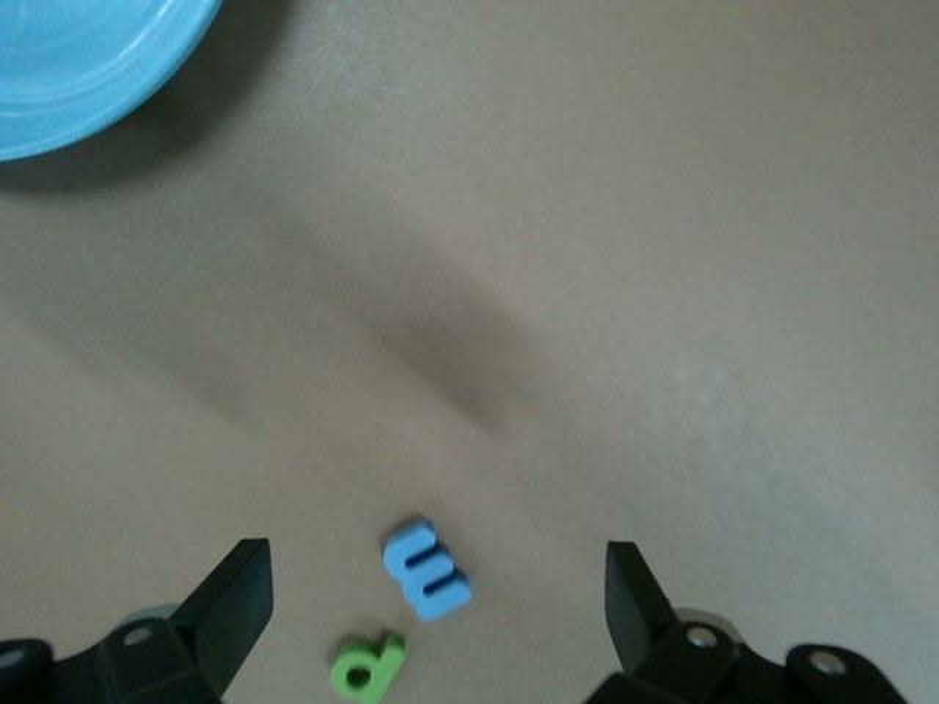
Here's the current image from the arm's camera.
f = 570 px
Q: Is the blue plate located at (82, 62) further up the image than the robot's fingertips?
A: Yes.
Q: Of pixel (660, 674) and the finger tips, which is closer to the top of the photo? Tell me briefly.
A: The finger tips are nearer the top of the photo than pixel (660, 674).
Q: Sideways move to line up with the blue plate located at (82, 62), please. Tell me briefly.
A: For the blue plate located at (82, 62): 117 mm left.
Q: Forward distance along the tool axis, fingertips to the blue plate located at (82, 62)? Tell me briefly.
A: 33 mm forward.
